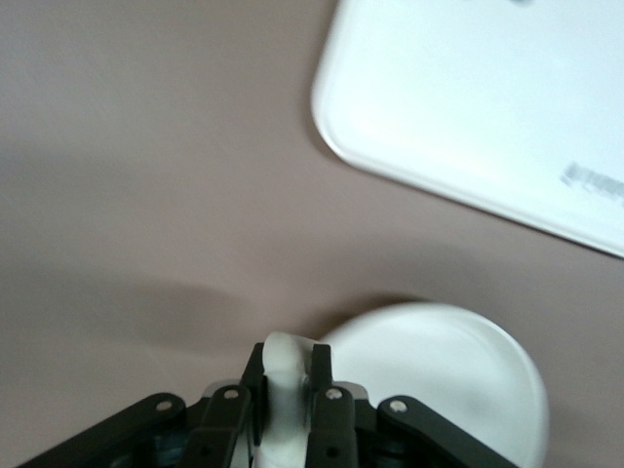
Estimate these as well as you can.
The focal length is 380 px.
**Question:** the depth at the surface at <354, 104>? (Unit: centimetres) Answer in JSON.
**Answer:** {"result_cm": 22.9}

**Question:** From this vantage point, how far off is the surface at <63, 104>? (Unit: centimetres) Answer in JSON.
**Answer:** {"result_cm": 20.3}

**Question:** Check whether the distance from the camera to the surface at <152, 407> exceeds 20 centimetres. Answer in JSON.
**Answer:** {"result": false}

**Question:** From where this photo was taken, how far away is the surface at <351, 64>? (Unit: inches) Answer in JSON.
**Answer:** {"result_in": 8.9}

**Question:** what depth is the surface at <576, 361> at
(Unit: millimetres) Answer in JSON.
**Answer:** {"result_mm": 298}

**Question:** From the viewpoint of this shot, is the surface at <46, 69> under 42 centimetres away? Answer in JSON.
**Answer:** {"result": true}

